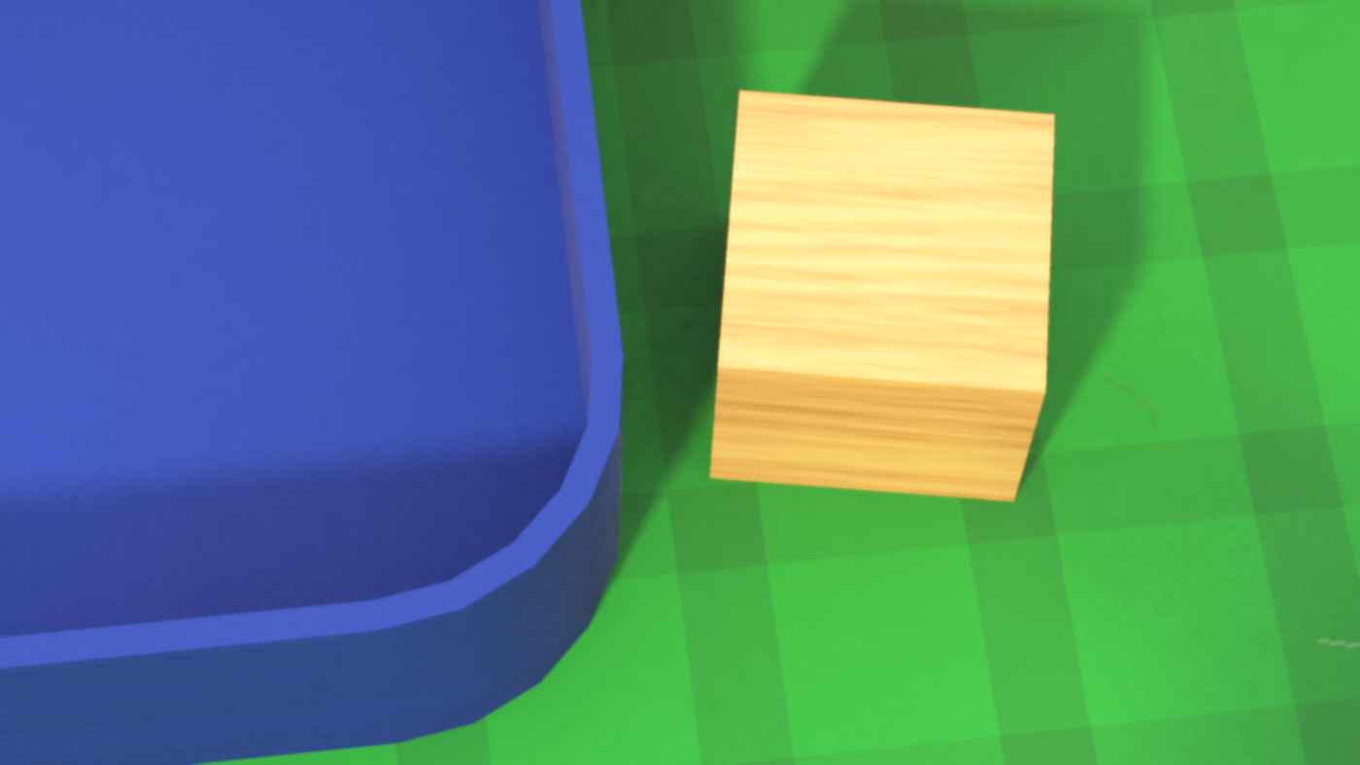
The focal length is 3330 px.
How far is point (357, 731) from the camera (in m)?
0.488
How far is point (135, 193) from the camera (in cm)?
52.9
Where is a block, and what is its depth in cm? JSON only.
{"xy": [884, 296], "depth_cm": 48.3}
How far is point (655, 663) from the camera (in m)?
0.501
